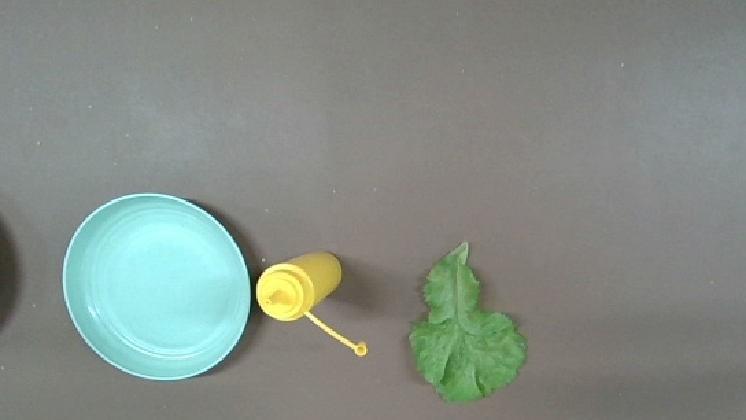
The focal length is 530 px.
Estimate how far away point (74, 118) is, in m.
0.55
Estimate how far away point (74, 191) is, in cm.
55.9
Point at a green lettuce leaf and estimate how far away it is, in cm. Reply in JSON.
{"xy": [469, 349], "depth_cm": 56.5}
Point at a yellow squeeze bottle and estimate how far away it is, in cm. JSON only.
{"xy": [292, 286], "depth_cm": 41.8}
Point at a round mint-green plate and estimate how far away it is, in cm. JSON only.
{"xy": [155, 273], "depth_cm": 56.5}
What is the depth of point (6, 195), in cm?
56.2
